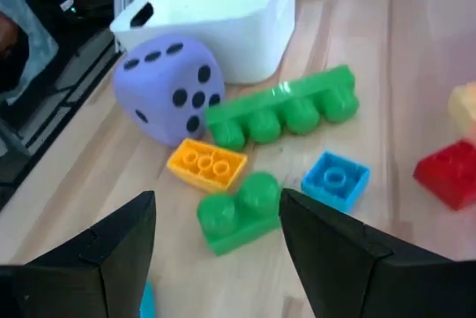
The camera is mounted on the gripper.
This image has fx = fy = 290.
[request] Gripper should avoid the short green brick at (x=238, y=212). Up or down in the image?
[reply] Up
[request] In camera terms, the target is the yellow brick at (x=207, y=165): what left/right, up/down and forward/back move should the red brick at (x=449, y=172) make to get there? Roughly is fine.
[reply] 0.14 metres to the left, 0.00 metres up, 0.07 metres forward
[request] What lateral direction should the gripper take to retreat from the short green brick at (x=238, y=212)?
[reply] Left
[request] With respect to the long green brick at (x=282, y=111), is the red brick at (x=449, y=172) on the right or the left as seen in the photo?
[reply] Right
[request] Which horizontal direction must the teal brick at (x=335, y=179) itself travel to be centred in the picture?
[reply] Left
